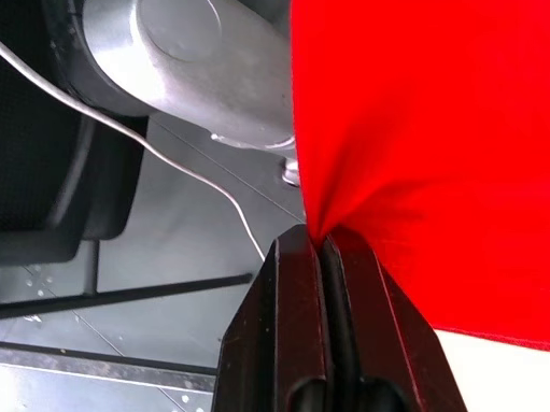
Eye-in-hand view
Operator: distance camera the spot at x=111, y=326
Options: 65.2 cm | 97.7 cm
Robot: 97.7 cm
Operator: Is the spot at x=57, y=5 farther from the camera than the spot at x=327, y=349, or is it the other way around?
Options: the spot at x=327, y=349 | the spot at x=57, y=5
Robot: the spot at x=57, y=5
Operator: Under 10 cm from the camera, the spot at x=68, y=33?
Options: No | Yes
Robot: No
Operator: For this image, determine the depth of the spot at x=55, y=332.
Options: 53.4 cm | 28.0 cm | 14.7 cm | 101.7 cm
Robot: 101.7 cm
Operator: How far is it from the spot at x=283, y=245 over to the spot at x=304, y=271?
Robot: 0.9 cm
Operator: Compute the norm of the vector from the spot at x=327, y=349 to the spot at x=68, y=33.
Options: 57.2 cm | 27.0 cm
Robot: 27.0 cm
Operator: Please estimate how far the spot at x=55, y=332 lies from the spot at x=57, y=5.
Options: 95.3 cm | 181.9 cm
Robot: 95.3 cm
